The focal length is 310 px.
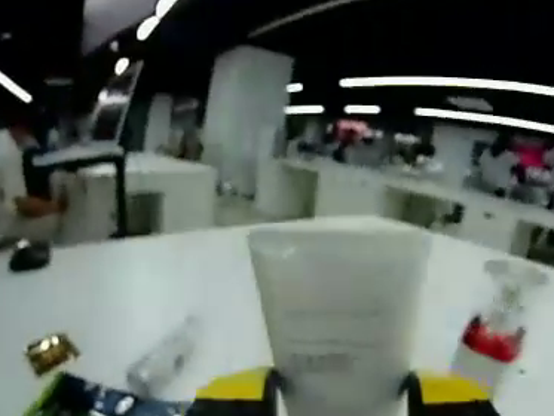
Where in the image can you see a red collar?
(490,336)

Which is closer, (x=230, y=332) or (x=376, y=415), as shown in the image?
(x=376, y=415)

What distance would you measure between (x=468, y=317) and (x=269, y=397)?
0.452 meters

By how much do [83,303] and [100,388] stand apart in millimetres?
188

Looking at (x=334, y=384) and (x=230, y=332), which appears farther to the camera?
(x=230, y=332)

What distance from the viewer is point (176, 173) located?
2055mm

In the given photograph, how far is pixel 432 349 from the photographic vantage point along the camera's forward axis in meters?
0.329

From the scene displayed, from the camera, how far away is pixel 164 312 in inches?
15.97

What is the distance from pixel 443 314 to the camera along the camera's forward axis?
0.418 m

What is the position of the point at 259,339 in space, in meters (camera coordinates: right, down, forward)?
(-0.028, 0.164, 0.375)

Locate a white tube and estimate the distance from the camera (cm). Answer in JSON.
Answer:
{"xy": [336, 326], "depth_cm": 9.2}

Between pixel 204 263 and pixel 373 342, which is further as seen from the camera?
pixel 204 263

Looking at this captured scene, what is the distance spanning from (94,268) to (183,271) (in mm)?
176

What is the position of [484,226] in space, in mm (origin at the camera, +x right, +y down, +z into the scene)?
(1510, 114, 1939)

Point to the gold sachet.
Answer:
[51,354]

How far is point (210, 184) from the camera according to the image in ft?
7.348

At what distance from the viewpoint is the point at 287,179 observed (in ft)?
12.269

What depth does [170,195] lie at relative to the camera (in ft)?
6.754

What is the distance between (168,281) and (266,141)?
3816 mm

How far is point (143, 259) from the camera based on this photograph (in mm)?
583
